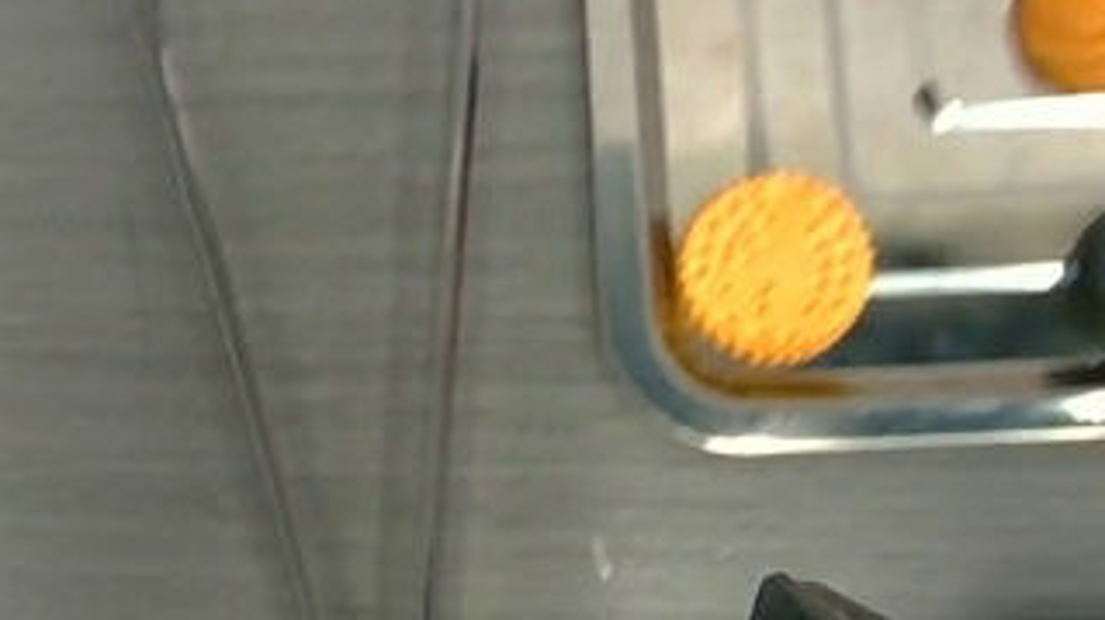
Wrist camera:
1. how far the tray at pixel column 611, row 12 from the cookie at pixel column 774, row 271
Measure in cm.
8.3 centimetres.
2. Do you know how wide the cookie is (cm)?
5.0 centimetres.
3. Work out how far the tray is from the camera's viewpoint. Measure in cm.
36.1 centimetres.
